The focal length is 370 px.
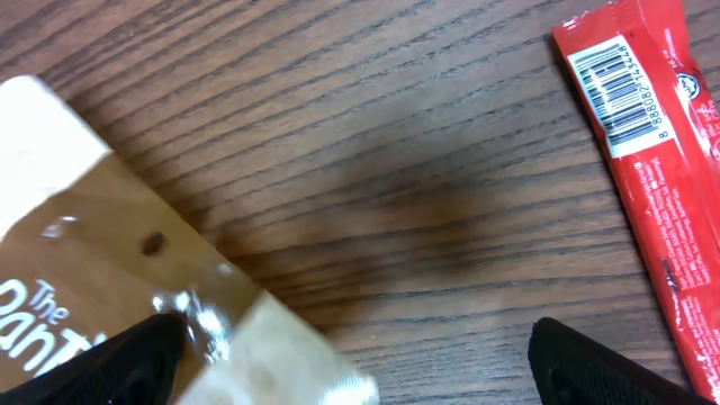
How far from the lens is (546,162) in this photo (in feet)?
0.379

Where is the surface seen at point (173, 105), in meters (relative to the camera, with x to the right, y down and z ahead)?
(-0.068, -0.036, 0.135)

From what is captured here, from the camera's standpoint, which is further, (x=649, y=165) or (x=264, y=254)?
(x=264, y=254)

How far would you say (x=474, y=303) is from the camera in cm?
12.4

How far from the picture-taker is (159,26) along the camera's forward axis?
133 mm

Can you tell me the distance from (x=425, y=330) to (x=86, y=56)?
0.164 m

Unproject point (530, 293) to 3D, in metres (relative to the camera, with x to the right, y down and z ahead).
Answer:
(0.058, 0.030, 0.120)

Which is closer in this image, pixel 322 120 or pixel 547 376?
pixel 547 376

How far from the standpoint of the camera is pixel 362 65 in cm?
12.2

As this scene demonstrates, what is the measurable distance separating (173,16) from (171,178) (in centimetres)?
5.9

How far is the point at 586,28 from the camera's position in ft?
0.347

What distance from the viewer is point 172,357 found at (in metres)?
0.092

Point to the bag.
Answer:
(90, 280)

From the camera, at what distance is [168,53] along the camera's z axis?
0.133m

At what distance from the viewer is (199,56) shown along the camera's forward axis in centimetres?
13.1

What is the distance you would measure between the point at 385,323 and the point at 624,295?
0.078 metres

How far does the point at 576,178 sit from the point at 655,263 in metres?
0.033

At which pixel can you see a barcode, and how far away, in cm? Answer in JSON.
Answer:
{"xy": [645, 143], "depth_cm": 10.2}

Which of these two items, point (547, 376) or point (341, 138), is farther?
point (341, 138)
